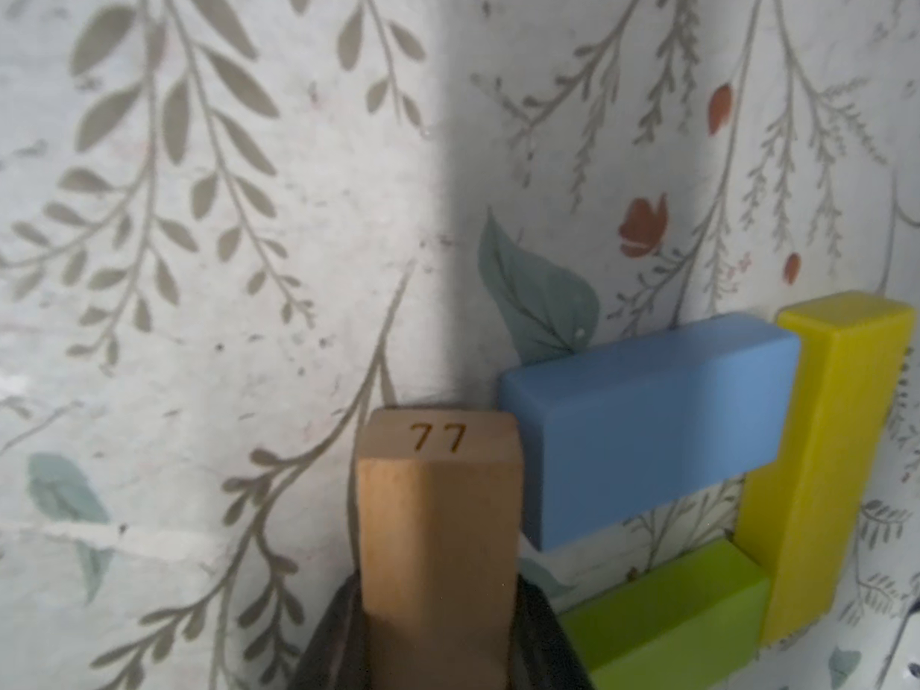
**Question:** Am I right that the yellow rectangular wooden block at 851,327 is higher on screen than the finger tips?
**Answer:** Yes.

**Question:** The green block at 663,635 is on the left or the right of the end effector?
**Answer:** Compared with the jaws, the green block at 663,635 is off to the right.

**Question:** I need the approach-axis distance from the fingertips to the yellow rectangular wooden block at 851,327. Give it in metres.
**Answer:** Ignoring sideways offset, the yellow rectangular wooden block at 851,327 is ahead of the fingertips along the approach axis by 0.036 metres.

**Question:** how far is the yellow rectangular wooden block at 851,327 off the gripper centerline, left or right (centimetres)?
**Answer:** Measured sideways from the fingers, the position of the yellow rectangular wooden block at 851,327 is 8.8 centimetres right.

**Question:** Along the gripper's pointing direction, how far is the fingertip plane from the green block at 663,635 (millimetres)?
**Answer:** The remaining forward travel before the fingers are even with the green block at 663,635 is 12 millimetres.

